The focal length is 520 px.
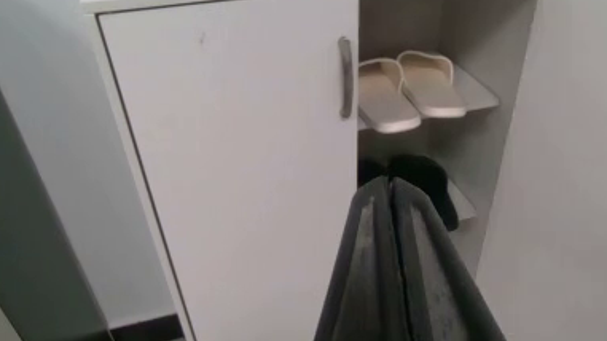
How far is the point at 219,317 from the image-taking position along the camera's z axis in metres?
0.687

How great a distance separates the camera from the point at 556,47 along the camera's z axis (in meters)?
0.618

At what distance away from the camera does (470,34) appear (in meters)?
0.745

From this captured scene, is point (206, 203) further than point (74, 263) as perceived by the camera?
No

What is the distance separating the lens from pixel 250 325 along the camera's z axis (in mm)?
709

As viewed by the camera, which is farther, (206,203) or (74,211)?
(74,211)

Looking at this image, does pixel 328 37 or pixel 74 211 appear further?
pixel 74 211

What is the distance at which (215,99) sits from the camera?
52.9 cm

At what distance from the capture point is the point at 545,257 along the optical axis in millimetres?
724

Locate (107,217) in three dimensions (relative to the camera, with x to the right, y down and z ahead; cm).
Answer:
(-31.6, 7.8, 86.9)

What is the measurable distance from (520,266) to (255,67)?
518 millimetres

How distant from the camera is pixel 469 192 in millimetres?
830

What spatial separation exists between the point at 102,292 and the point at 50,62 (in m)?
0.420

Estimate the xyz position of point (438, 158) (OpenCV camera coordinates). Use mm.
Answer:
(236, -20, 892)

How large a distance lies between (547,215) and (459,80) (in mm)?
230

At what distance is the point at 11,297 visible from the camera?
24.60 inches

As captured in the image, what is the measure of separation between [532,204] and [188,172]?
0.477 metres

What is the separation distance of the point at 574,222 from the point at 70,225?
0.761 m

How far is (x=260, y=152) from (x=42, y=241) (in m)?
0.391

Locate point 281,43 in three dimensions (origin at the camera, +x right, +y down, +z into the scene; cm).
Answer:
(-2.0, -12.0, 51.6)

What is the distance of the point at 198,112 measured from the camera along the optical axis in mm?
531
